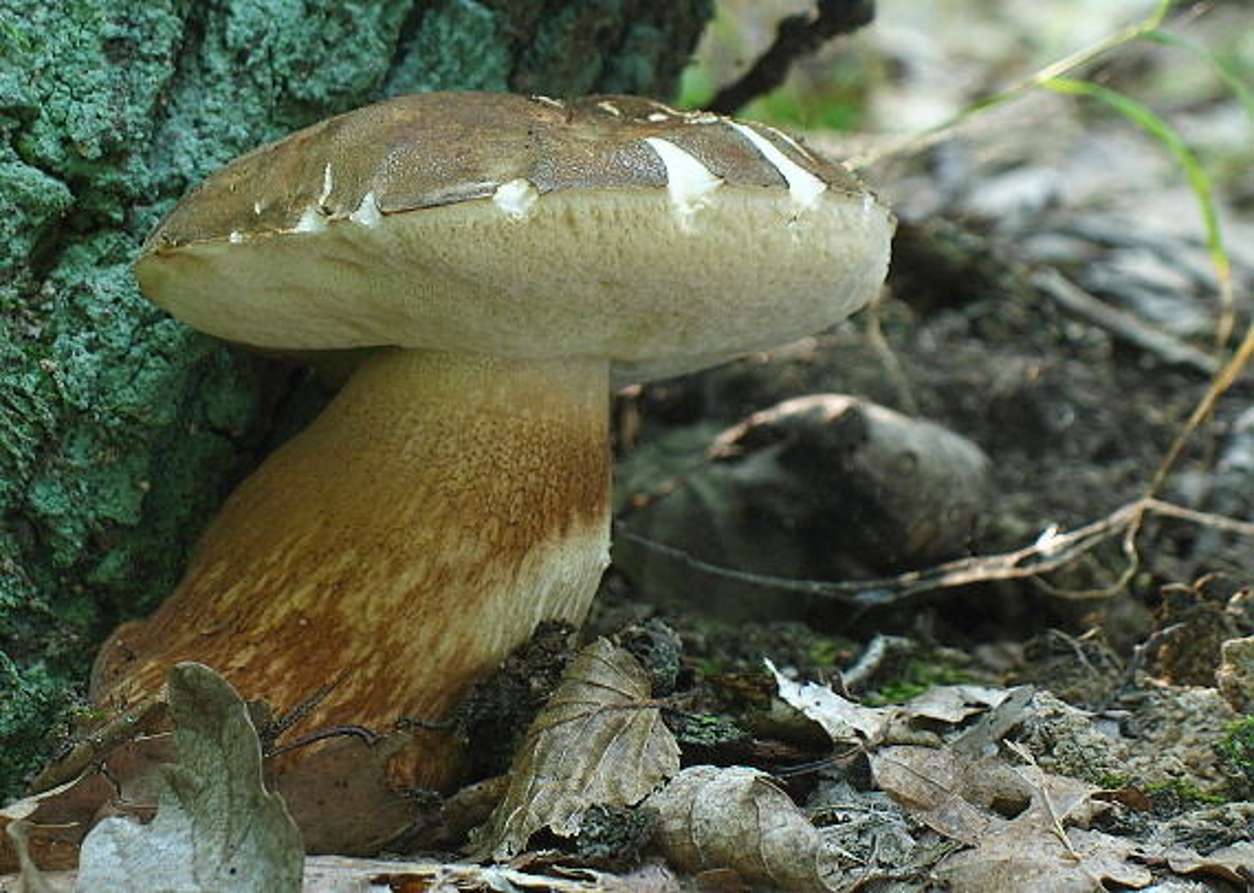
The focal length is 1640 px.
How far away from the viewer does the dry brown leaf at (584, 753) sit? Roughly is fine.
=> The dry brown leaf at (584, 753) appears at a camera distance of 0.24 m.
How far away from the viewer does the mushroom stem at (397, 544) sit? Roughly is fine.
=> The mushroom stem at (397, 544) appears at a camera distance of 0.26 m.
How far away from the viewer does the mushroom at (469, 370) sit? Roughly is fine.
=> The mushroom at (469, 370) appears at a camera distance of 0.27 m.
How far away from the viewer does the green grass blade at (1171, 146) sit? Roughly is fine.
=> The green grass blade at (1171, 146) appears at a camera distance of 0.37 m.
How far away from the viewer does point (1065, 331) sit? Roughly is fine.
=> Point (1065, 331) appears at a camera distance of 0.48 m.
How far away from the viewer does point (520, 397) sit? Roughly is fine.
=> Point (520, 397) appears at a camera distance of 0.27 m.
